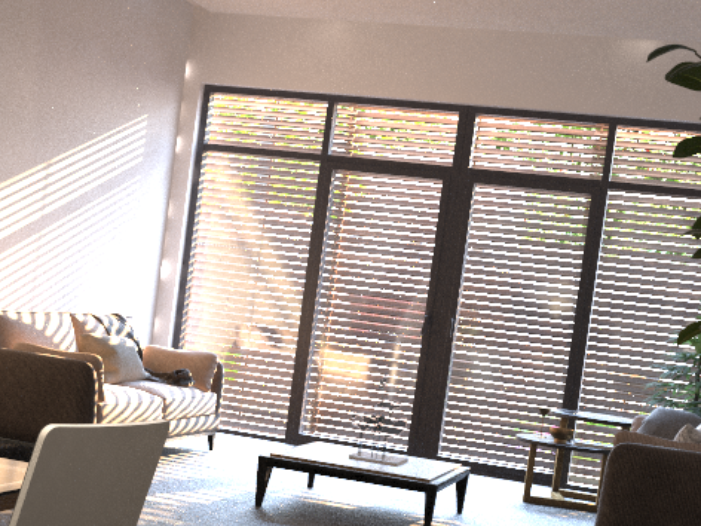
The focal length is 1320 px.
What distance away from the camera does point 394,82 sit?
35.2ft

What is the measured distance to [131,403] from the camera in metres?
8.19

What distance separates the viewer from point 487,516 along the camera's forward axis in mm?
8247

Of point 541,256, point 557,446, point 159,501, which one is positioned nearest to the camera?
point 159,501

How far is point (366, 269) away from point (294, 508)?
3.65m

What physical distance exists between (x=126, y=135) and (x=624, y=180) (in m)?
3.88

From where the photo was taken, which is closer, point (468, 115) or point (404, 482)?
point (404, 482)

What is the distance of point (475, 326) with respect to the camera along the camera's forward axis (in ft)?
34.8

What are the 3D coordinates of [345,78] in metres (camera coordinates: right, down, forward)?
(-0.05, -1.50, 10.85)

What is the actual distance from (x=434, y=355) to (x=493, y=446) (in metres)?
0.87

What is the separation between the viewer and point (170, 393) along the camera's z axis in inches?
352

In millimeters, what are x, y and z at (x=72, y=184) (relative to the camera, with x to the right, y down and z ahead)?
(-2001, -558, 9438)

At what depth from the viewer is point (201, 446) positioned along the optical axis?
9.90 metres

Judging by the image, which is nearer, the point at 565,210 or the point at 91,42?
the point at 91,42

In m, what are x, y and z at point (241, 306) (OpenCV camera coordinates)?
(-0.93, 0.37, 11.14)

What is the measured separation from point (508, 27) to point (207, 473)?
4.09 m

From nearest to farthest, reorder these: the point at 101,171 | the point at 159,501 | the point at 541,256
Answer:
the point at 159,501 → the point at 101,171 → the point at 541,256

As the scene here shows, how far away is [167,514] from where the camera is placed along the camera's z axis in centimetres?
677

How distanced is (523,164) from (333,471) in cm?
409

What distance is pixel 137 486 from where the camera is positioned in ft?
8.91

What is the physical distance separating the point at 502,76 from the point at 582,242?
1.45 m

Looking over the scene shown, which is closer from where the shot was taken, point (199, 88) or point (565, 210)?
point (565, 210)

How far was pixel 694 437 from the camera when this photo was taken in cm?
698
